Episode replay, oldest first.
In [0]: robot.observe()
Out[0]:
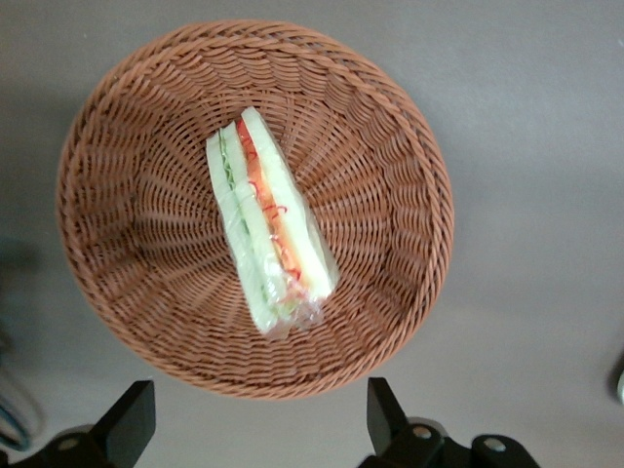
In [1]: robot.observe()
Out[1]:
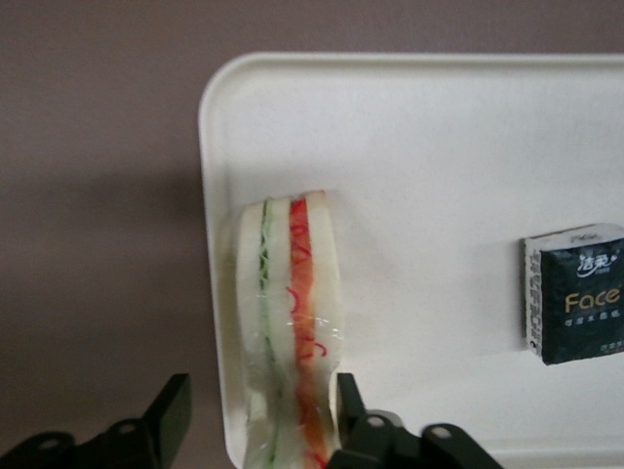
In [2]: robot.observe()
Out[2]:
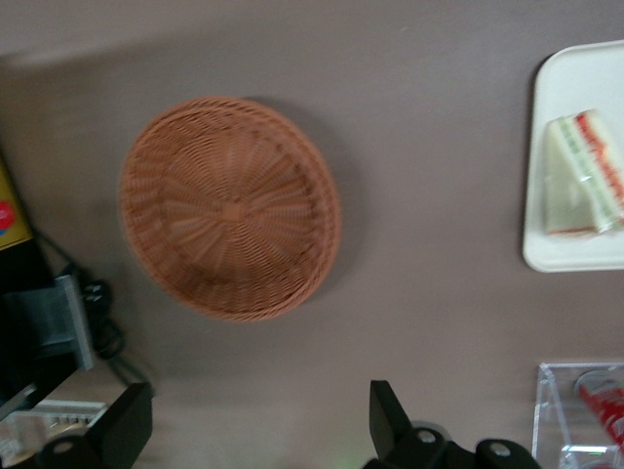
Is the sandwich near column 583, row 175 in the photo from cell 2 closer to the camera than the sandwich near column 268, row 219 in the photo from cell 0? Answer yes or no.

No

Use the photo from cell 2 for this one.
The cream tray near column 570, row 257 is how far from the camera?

Approximately 48.6 centimeters

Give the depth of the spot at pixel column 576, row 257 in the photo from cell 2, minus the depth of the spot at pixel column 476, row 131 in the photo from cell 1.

27.4 centimeters

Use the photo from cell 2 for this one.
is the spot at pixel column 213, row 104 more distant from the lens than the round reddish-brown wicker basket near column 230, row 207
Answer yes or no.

No

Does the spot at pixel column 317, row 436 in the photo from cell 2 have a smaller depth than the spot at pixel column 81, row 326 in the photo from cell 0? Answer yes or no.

No

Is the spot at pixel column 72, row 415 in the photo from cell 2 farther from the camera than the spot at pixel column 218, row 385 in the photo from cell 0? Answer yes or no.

Yes

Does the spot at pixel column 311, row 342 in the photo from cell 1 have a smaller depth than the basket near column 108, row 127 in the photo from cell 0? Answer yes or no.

Yes

